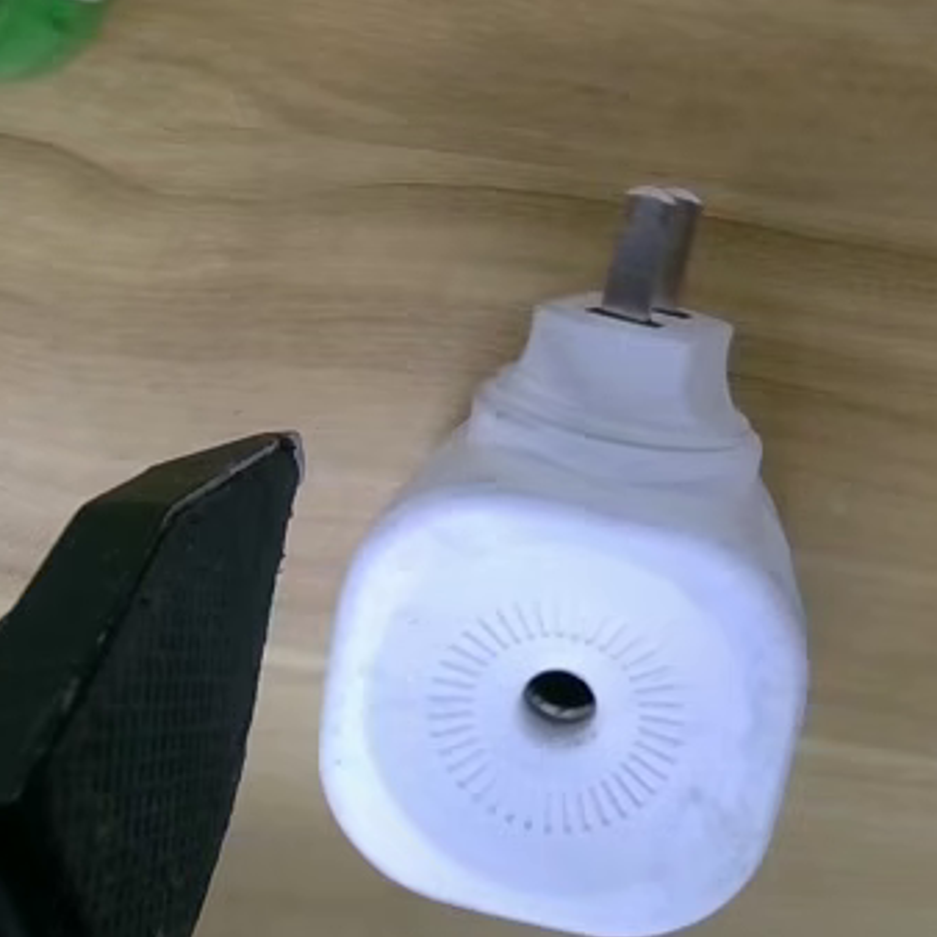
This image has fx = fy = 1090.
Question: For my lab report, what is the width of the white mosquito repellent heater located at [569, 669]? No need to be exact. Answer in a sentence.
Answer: Side to side, the width of the white mosquito repellent heater located at [569, 669] is about 4cm.

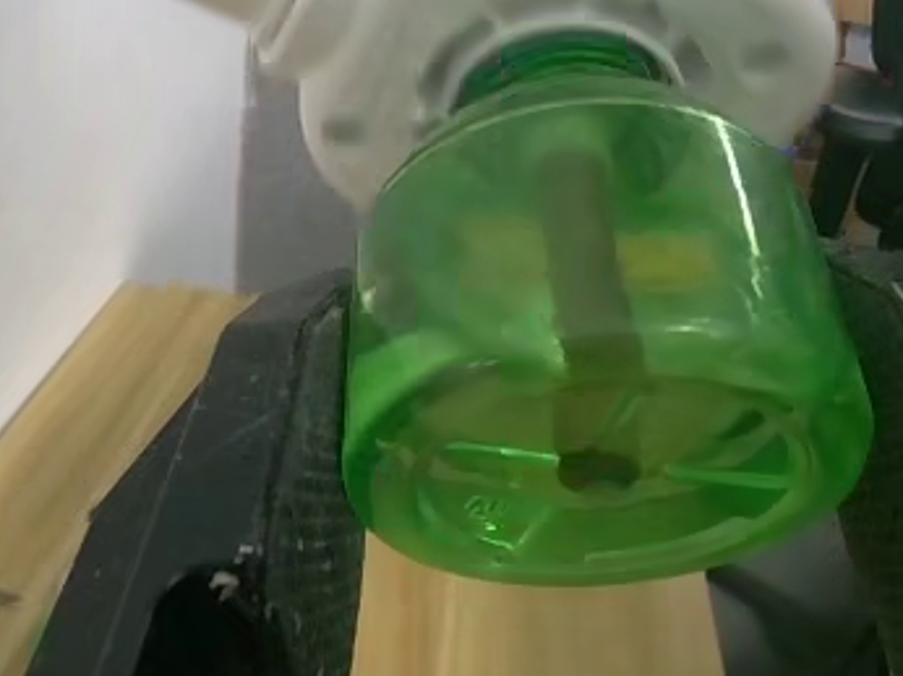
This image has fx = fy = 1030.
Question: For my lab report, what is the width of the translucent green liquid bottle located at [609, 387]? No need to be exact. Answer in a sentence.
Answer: Side to side, the width of the translucent green liquid bottle located at [609, 387] is about 4cm.

